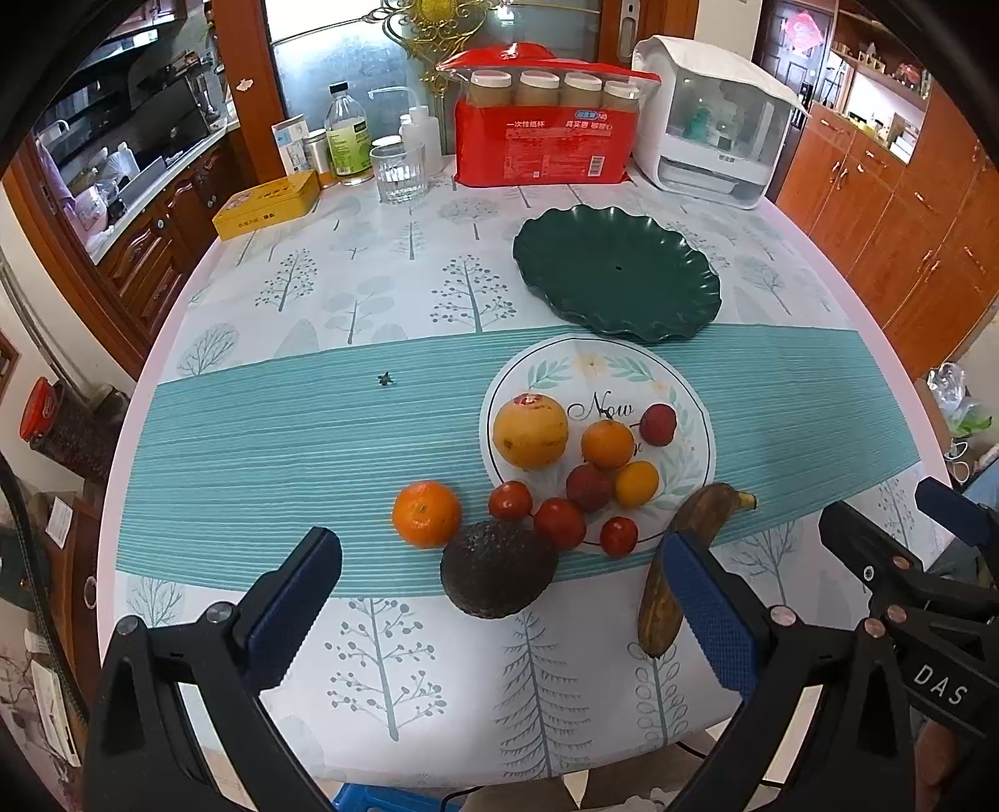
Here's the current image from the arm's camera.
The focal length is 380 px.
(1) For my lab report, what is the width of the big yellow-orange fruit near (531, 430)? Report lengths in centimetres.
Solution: 5.2 cm
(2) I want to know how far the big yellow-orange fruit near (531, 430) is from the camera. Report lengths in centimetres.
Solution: 25.1 cm
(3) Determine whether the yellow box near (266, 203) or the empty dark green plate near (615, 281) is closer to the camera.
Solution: The empty dark green plate
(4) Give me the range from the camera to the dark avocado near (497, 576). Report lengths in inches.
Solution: 7.8 in
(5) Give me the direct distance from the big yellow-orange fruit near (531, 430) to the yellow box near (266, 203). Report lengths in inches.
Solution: 22.7 in
